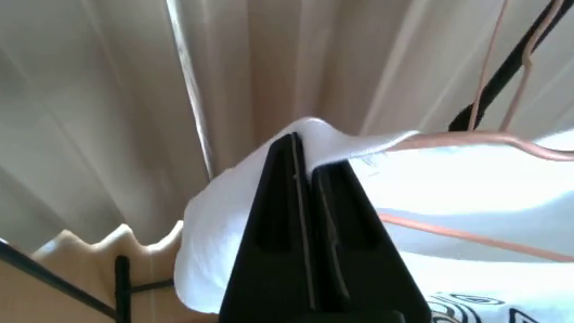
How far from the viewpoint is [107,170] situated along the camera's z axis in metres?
0.82

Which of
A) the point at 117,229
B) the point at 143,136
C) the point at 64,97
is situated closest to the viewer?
the point at 64,97

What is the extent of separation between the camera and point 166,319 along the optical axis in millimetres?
1061

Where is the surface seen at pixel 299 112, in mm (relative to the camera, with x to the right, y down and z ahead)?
(28, -116, 821)

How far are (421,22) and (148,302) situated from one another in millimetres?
1069

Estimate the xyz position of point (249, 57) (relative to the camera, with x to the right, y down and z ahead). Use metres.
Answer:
(-0.073, -0.201, 0.677)

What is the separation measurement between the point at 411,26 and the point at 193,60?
1.359 ft

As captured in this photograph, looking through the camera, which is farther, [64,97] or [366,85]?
[366,85]

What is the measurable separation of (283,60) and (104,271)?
91.7 cm

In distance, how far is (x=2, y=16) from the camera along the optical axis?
0.46 m

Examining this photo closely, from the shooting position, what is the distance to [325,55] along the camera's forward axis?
696 mm

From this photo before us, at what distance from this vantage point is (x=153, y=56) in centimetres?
59.1

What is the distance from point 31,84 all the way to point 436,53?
77.5 centimetres

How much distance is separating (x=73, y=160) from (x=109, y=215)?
11.65 inches

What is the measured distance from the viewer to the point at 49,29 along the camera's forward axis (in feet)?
1.63

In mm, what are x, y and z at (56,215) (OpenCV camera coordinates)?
(-614, 143, 913)

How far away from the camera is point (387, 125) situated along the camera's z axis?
0.95m

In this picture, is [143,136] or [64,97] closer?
[64,97]

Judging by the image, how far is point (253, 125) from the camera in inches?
33.49

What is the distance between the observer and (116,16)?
51.1 cm

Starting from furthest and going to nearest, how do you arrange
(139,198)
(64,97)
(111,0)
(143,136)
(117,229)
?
(117,229) > (139,198) > (143,136) > (64,97) > (111,0)

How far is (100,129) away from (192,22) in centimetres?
31.1

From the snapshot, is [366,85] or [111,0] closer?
[111,0]
